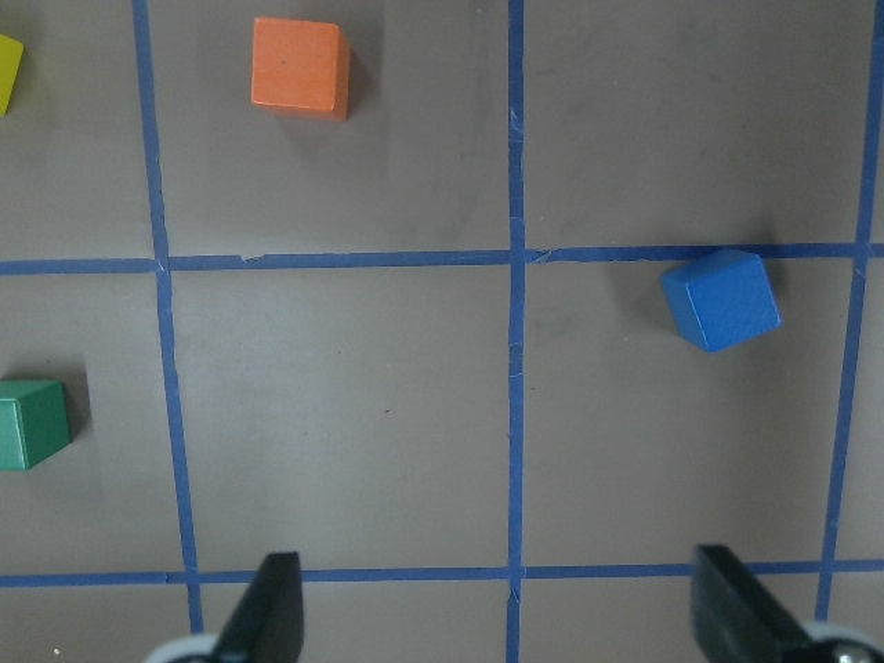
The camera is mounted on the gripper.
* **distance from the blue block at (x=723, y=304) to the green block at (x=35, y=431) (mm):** 454
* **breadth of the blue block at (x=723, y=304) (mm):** 61
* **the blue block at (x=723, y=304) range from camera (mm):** 395
